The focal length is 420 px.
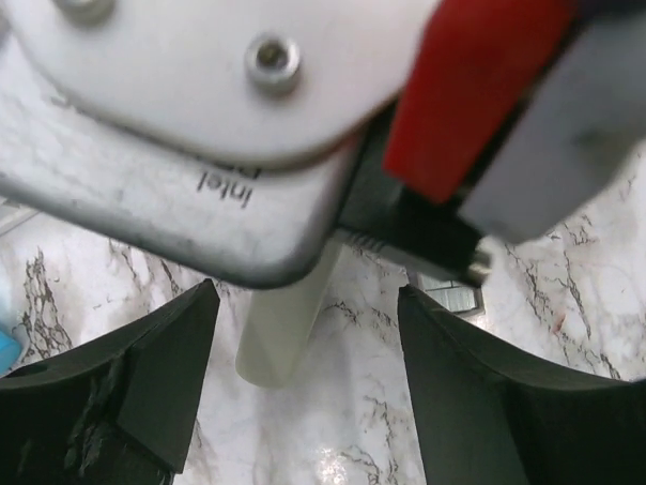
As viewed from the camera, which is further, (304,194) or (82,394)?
(82,394)

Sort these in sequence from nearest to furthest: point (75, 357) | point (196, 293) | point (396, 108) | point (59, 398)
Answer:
point (396, 108) → point (59, 398) → point (75, 357) → point (196, 293)

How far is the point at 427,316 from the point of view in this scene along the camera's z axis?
4.40 inches

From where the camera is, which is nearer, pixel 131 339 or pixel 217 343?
pixel 131 339

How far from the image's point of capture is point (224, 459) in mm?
225

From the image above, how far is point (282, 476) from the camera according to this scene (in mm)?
222

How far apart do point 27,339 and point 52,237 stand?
6.0cm

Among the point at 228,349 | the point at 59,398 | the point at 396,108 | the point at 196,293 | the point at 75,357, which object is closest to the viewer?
the point at 396,108

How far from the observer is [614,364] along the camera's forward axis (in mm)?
221

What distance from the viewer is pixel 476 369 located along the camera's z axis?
77 mm

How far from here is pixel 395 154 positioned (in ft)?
0.123

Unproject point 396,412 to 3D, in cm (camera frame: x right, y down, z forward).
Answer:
(3.9, 9.1, 22.3)

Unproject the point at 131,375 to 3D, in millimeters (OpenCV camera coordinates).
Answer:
(-40, 27, 86)

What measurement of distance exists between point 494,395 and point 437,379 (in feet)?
0.112

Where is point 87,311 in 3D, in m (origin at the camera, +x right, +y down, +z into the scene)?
(-0.135, 0.039, 0.237)

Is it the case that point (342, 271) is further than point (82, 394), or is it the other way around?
point (342, 271)

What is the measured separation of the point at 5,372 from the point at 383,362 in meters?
0.213

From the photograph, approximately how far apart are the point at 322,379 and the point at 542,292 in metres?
0.129

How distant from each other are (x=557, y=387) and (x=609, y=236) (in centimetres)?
20.8

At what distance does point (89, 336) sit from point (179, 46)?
242mm

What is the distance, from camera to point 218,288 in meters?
0.235

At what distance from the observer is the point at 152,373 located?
96mm

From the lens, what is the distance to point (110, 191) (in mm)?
40
